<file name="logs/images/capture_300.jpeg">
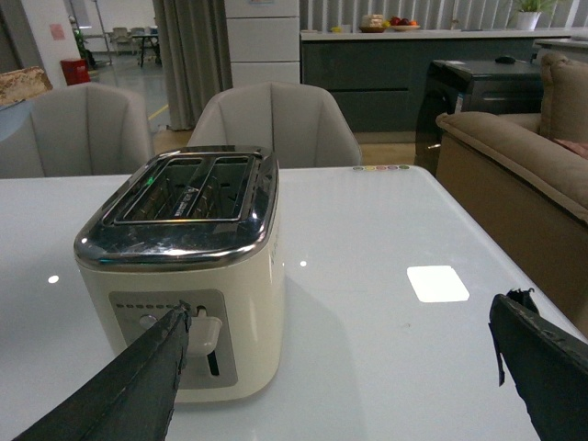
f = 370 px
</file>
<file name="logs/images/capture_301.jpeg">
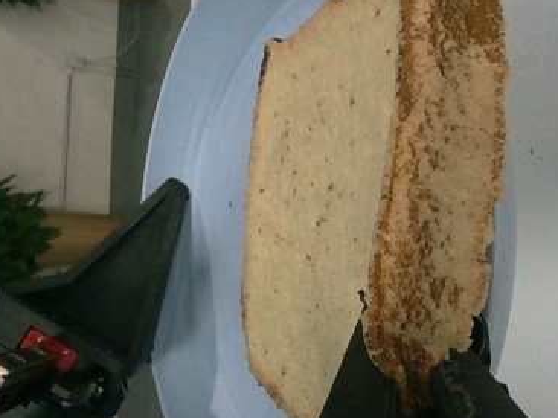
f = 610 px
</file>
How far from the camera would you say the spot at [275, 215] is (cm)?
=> Roughly 17 cm
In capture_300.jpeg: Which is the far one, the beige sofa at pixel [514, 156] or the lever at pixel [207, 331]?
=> The beige sofa
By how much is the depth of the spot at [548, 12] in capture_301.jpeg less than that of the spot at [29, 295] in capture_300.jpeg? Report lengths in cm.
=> 8 cm
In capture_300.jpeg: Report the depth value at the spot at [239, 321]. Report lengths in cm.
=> Roughly 28 cm
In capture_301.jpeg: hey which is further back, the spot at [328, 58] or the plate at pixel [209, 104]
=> The plate at pixel [209, 104]
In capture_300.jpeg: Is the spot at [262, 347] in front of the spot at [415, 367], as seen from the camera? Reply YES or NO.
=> YES
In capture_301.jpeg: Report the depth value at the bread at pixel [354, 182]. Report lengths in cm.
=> Roughly 12 cm
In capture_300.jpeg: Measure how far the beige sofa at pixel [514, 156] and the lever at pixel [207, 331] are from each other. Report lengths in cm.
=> Roughly 124 cm
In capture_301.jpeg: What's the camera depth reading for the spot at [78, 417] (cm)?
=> Roughly 26 cm
